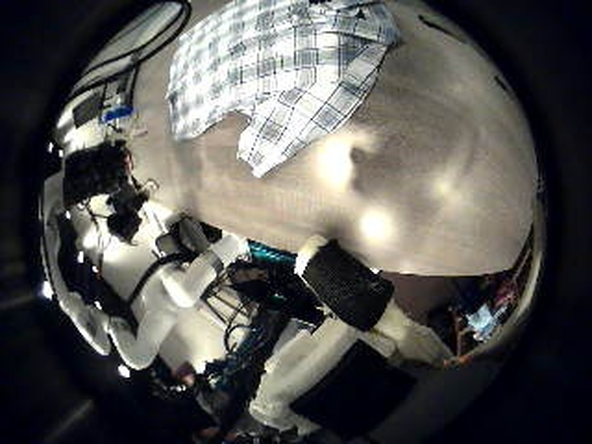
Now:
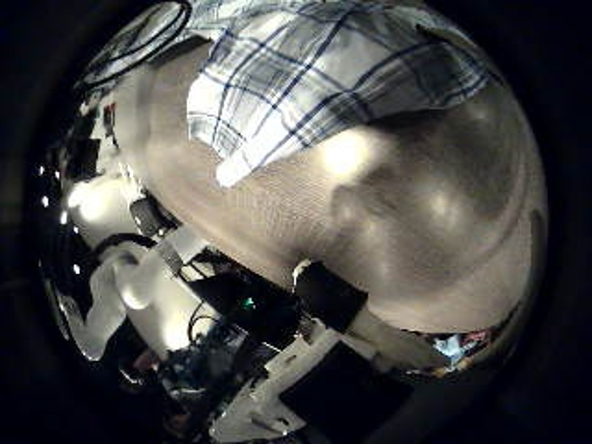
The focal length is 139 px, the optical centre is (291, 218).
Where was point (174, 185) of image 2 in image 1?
[221, 202]
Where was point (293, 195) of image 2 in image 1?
[295, 186]
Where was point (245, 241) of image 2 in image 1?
[274, 223]
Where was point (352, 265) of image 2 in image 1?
[333, 216]
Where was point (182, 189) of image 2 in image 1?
[228, 203]
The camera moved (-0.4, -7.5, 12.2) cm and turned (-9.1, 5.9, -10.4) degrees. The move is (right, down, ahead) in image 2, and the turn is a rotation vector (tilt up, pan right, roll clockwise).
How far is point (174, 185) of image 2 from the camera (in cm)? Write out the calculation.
Same point in image 1: (221, 202)
Lens distortion: too large to triangulate
Depth by eye ≈ 18.8 cm
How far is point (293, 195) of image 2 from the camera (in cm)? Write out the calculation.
Same point in image 1: (295, 186)
Lens distortion: small
Corrected for the turn = (295, 186) rotated by (9.1, -5.9, 10.4) degrees = (289, 162)
Shift in y = 162 - 195 = -33 px
Pixels from centre = 162 - 218 = -56 px
Depth = (focal length · move down - pixels from centre · move ahead) / shift = (139 · (-7.5) - (-56) · 12.2) / (-33) = (-1042.5 - (-683.2)) / (-33) = -359.3 / (-33) = 10.9 cm
